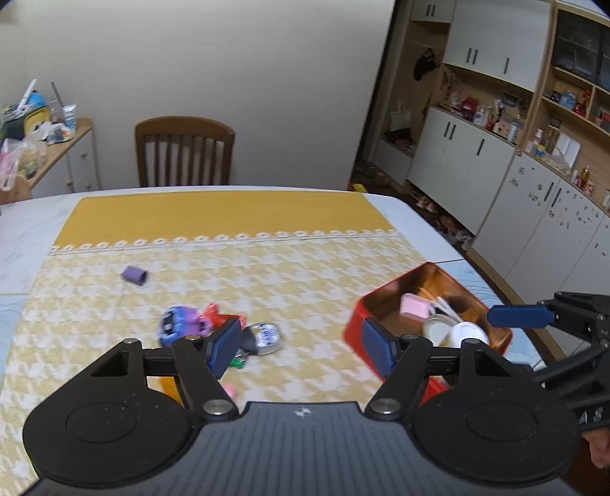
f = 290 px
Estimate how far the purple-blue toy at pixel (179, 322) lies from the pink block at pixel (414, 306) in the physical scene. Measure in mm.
Roughly 323 mm

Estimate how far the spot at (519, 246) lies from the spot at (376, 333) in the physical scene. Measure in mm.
Roughly 2113 mm

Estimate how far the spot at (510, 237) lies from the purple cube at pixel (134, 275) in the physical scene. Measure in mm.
Roughly 2192 mm

